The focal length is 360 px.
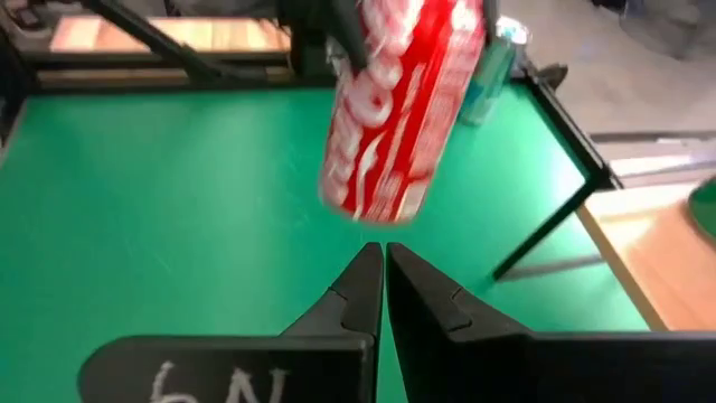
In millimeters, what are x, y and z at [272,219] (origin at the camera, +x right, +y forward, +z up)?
(-90, 393, -24)

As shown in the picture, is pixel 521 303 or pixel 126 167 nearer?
pixel 521 303

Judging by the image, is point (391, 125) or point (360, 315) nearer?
point (360, 315)

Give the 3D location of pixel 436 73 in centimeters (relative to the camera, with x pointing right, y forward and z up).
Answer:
(3.5, 15.7, 5.4)

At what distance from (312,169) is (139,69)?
0.916 feet

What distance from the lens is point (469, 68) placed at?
6.56 inches

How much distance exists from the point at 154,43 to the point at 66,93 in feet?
0.468

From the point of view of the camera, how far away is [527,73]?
1.933 ft

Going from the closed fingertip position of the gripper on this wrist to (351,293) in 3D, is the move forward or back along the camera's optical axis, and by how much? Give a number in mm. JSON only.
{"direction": "back", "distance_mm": 36}

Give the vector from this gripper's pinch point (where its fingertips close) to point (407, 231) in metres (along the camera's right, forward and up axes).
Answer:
(0.048, 0.298, -0.018)

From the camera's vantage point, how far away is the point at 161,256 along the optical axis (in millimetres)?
353

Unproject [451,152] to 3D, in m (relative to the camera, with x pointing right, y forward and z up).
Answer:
(0.129, 0.489, 0.061)

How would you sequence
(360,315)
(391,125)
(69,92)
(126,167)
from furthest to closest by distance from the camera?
(69,92) → (126,167) → (391,125) → (360,315)

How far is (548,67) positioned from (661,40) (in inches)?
111.87

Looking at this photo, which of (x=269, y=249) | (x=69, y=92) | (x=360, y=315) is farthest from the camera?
(x=69, y=92)

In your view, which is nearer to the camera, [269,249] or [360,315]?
[360,315]

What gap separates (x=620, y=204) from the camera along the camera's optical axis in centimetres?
27.2

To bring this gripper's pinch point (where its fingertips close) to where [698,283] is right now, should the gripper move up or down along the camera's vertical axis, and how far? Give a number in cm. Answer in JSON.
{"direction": "down", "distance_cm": 3.9}

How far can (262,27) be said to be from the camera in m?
0.596

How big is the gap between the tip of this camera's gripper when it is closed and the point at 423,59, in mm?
90

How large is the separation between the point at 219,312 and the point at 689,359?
344 mm

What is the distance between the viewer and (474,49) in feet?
0.533

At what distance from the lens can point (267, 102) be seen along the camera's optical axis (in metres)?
0.502

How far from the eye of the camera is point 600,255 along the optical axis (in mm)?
422

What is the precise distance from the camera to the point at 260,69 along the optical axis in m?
0.520

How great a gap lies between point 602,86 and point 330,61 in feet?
7.420

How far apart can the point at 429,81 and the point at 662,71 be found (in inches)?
119.17
